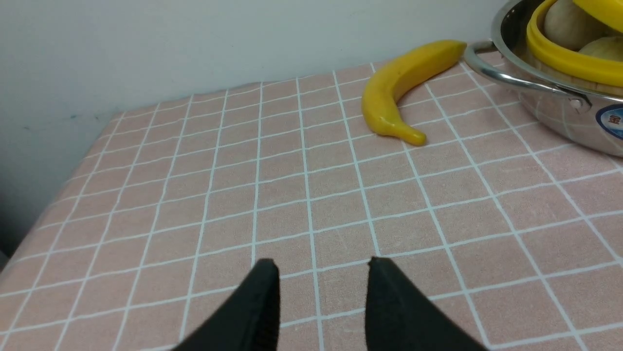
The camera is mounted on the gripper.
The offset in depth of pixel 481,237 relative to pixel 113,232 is -3.1 inches.
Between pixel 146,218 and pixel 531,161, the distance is 12.8 inches.
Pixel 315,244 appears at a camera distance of 12.8 inches.
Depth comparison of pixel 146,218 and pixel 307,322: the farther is pixel 146,218.
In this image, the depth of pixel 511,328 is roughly 9.8 inches.
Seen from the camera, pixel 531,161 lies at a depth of 13.7 inches.
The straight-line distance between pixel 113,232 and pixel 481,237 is 11.7 inches.
